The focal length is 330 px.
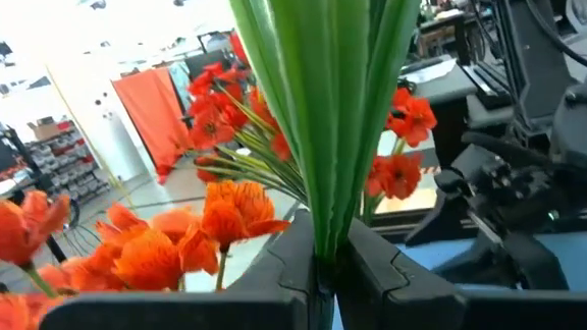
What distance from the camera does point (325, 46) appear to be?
0.208 feet

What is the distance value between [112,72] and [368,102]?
543.6 centimetres

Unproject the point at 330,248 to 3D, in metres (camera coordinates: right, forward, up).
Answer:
(0.009, 0.082, -0.021)

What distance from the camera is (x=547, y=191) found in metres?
0.30

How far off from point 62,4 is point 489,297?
5.57 meters

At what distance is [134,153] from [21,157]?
8.663 ft

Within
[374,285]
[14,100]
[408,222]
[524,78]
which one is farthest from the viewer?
[14,100]

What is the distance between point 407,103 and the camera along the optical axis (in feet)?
0.90

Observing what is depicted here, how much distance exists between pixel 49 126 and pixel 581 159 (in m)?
5.71

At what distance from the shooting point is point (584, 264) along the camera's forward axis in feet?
1.29

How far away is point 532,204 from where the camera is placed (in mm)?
300

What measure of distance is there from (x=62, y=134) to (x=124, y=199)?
1.35 metres

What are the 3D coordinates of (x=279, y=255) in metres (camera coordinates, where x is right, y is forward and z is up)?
(-0.003, 0.072, -0.020)

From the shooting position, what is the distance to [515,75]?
0.38 metres

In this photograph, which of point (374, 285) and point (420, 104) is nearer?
point (374, 285)

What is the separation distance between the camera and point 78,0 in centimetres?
427.9

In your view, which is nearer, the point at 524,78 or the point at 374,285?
the point at 374,285

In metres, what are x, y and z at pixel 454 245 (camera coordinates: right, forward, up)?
(0.246, 0.502, -0.124)

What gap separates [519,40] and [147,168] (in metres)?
5.57

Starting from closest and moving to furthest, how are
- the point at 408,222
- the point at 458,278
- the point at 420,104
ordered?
the point at 420,104, the point at 458,278, the point at 408,222

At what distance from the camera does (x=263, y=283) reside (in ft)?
0.20

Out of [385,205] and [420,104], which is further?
[385,205]

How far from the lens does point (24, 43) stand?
422.4 cm
